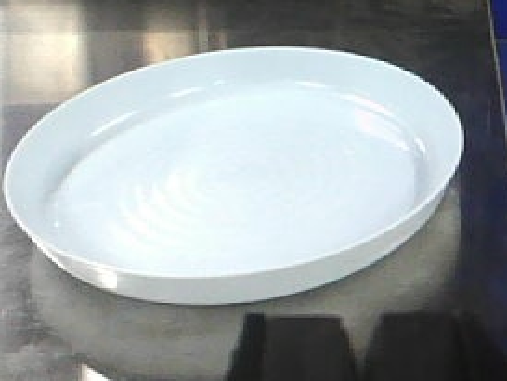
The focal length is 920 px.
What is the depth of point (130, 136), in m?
0.418
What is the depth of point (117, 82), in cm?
43.0
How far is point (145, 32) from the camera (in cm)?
53.6
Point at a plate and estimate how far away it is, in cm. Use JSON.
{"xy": [240, 173], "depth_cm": 38.9}
